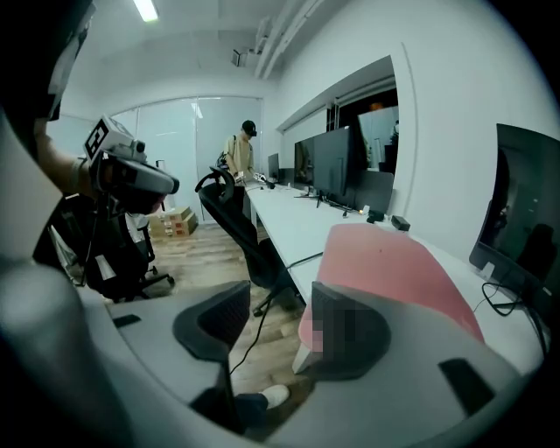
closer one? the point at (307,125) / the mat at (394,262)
The mat at (394,262), it seems.

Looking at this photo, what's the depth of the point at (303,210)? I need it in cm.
Estimated at 74.2 cm.

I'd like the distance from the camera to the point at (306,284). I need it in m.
Maybe 0.250 m.

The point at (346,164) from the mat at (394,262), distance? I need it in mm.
Around 510 mm, point to point.

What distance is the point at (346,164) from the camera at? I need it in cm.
Its depth is about 60.2 cm.

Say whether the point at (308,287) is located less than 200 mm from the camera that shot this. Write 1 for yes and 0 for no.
0

